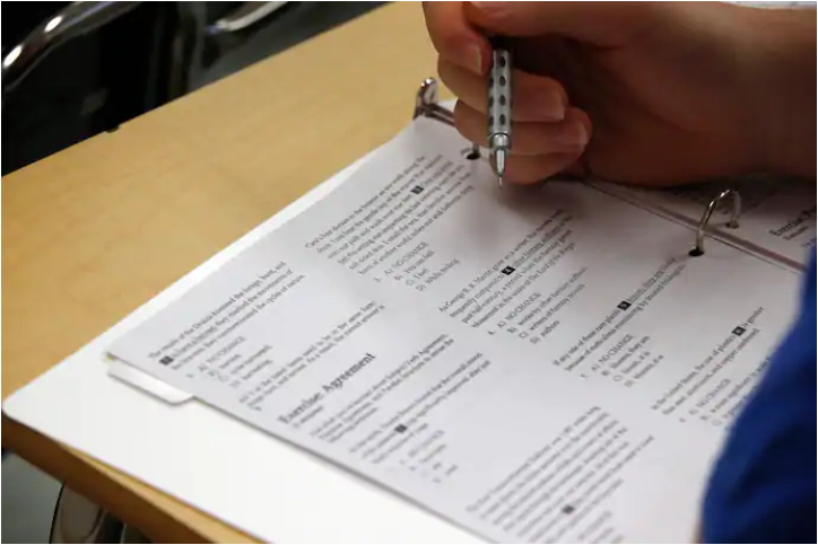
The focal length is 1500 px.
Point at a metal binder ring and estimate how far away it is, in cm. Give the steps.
Position in the image: (710, 212)
Endpoints: (690, 254), (737, 191)
Apparent span = √((737 − 690)² + (254 − 191)²) = 79 px
Real span ≈ 2.5 cm
Depth = focal length × real span / apparent span = 1500 × 2.5 / 79 = 47.5 cm
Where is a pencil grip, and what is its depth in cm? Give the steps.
Position in the image: (499, 93)
Endpoints: (498, 133), (501, 50)
Apparent span = √((501 − 498)² + (133 − 50)²) = 83 px
Real span ≈ 2.7 cm
Depth = focal length × real span / apparent span = 1500 × 2.7 / 83 = 48.8 cm
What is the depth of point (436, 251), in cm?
47.4
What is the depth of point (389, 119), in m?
0.54
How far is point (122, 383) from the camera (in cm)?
43.1
